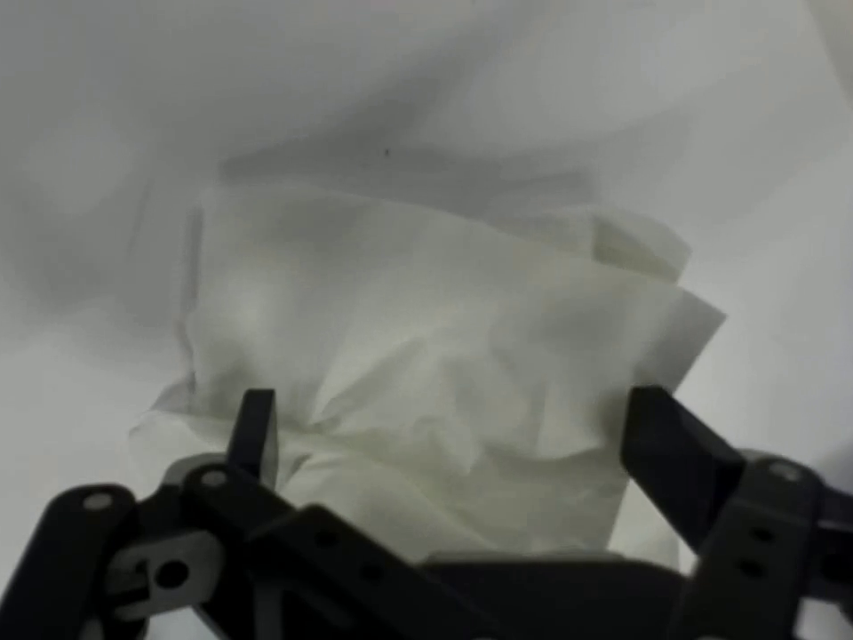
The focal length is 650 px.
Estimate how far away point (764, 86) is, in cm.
15.7
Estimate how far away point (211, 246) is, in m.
0.16
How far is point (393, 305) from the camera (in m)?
0.16
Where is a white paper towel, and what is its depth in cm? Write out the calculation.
Pixel: (452, 343)
Endpoints: (197, 281), (621, 420)
Size in the image = sqrt((621 - 197)^2 + (420 - 281)^2) = 446 px
True size ≈ 11.1 cm
Distance from the camera = focal length * true size / size in the image = 650 * 11.1 / 446 = 16.2 cm
